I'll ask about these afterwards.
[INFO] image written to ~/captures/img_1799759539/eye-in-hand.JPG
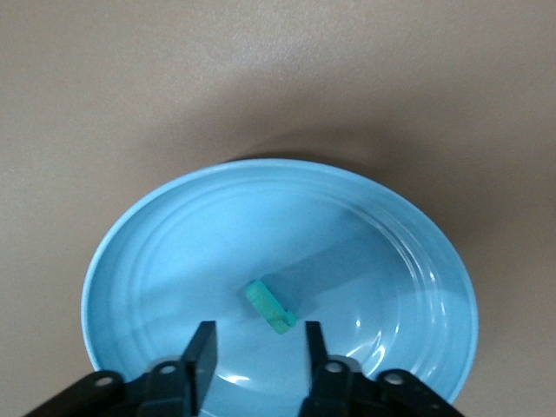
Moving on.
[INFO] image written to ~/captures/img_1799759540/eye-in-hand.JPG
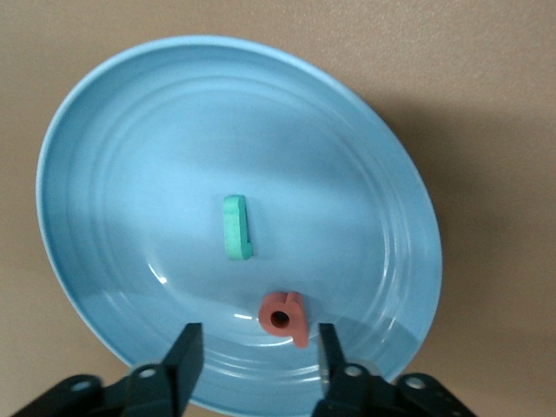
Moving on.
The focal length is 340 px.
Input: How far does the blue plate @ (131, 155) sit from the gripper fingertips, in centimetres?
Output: Around 11.2 cm to the blue plate @ (131, 155).
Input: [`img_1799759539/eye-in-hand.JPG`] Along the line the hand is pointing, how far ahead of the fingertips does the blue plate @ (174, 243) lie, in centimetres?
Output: The blue plate @ (174, 243) is 1.4 cm ahead.
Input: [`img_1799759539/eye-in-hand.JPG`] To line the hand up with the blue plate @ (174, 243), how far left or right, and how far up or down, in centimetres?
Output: 4.5 cm to the left and 4.5 cm up, roughly.
